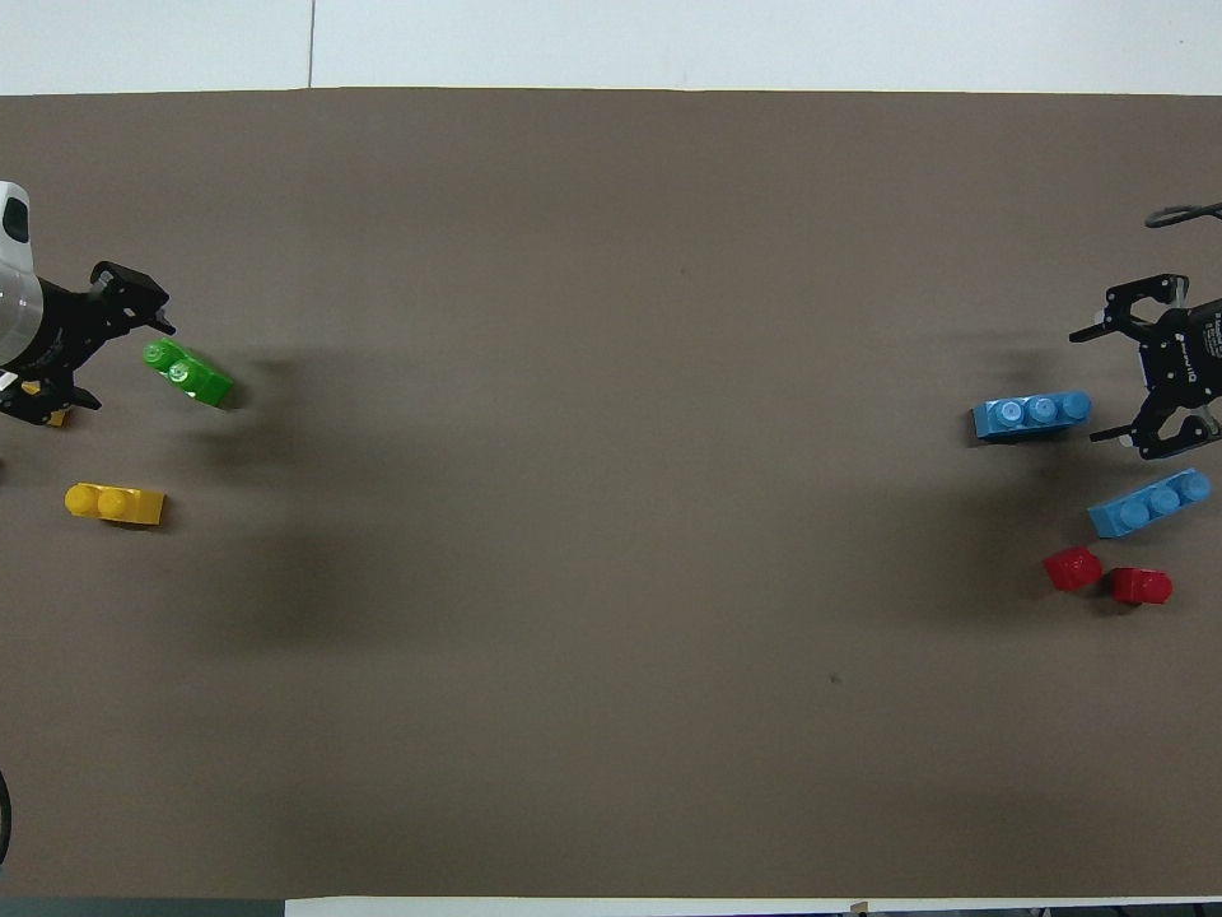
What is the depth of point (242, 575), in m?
0.84
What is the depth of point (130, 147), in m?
0.90
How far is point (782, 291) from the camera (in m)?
0.88
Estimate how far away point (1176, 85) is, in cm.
90.1
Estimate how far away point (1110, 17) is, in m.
0.91
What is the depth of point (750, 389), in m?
0.87
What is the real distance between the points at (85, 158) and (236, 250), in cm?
18.5
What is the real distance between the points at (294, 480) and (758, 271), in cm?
50.2
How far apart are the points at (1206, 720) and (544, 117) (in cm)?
87.7
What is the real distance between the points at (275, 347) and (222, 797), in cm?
43.2
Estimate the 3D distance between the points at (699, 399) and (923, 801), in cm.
43.7
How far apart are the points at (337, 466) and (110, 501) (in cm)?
19.9
